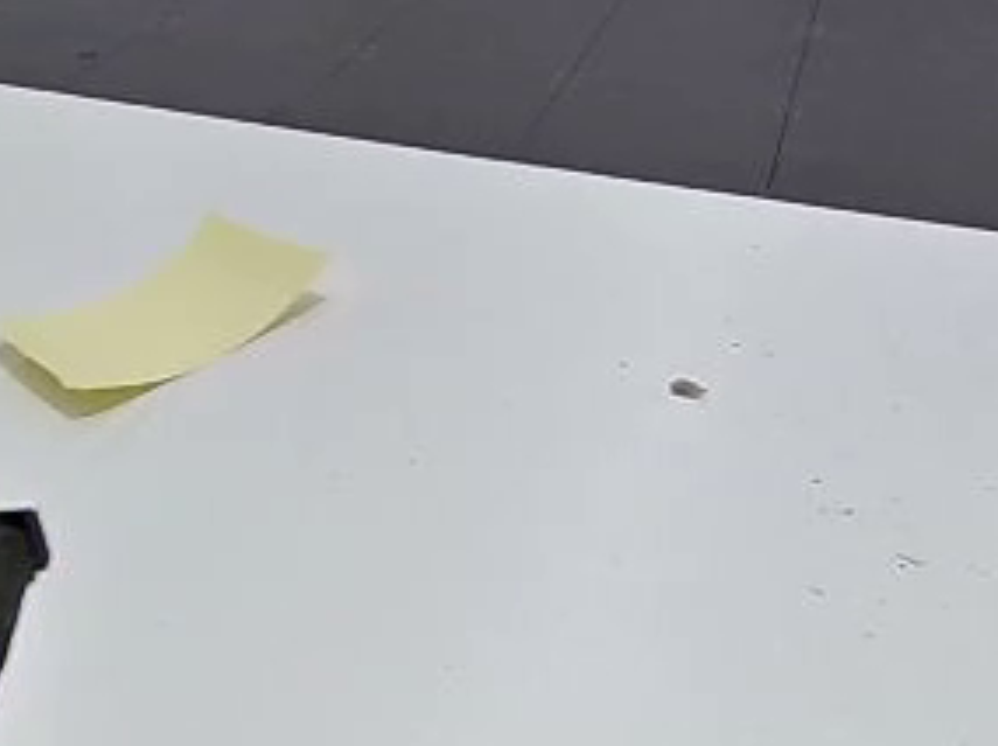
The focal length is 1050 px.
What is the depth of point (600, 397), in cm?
33.0
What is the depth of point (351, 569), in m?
0.271
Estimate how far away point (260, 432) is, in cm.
31.2
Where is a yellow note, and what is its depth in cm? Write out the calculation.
Pixel: (232, 278)
Edges: (50, 374), (291, 245)
Span in pixels = √((291 − 50)² + (374 − 245)²) = 273 px
Real span ≈ 9.6 cm
Distance = focal length × real span ÷ span in pixels = 1050 × 9.6 ÷ 273 = 36.9 cm
